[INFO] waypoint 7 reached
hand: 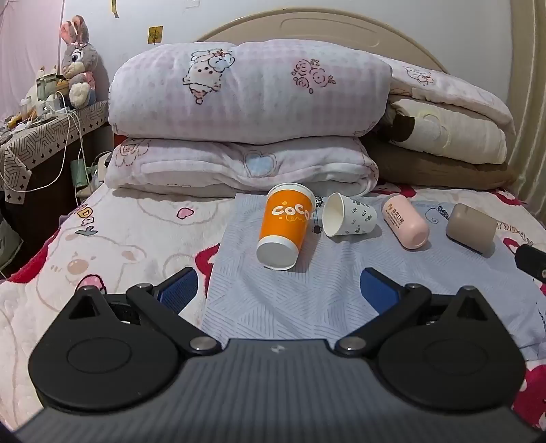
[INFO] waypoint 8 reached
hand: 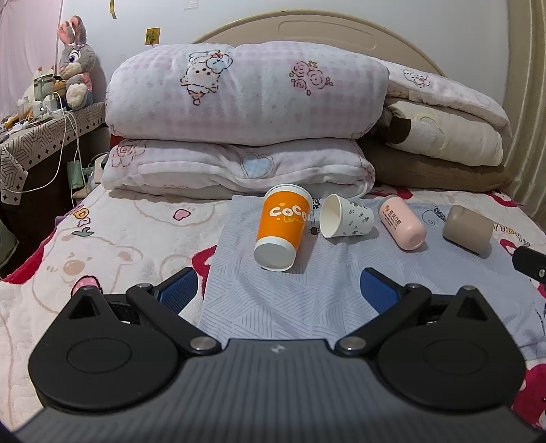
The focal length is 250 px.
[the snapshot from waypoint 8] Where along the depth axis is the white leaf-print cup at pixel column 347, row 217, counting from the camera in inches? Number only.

15.8

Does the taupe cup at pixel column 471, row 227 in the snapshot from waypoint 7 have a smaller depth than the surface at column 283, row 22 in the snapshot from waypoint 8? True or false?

true

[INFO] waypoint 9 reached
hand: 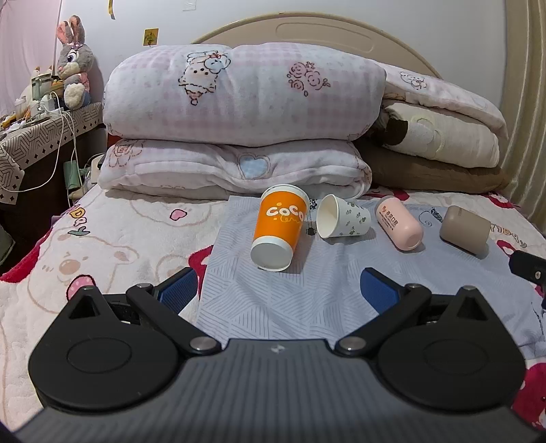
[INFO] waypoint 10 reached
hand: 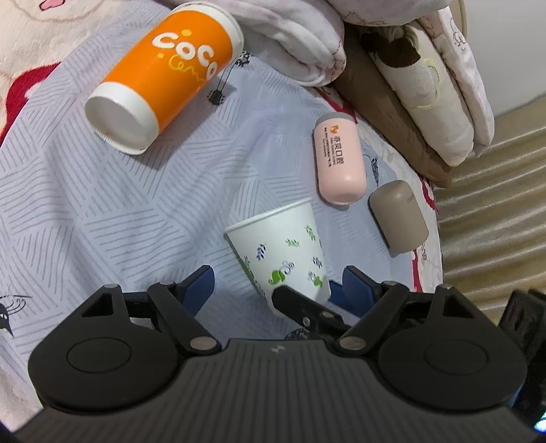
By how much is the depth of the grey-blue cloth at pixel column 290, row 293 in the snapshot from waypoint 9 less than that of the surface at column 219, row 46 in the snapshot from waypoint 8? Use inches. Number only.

6.2

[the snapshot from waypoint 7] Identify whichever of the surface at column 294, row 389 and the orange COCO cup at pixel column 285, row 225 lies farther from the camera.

orange COCO cup at pixel column 285, row 225

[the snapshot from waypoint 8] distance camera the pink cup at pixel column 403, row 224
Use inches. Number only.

16.0

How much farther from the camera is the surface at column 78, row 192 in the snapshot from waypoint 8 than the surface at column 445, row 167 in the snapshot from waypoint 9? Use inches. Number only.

9.9

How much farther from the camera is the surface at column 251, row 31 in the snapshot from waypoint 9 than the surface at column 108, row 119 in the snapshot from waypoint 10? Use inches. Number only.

26.9

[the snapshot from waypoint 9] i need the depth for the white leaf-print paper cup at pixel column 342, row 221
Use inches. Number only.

15.9

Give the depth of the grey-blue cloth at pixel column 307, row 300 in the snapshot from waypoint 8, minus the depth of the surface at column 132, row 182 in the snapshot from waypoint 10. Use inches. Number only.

6.2

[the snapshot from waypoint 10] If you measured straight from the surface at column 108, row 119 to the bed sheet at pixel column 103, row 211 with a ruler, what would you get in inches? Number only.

2.5

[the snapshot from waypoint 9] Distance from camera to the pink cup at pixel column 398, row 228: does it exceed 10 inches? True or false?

true

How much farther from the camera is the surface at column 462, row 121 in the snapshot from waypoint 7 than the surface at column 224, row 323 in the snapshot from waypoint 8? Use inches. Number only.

11.2

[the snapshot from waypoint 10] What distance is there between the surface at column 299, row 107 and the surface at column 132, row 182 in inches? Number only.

10.1

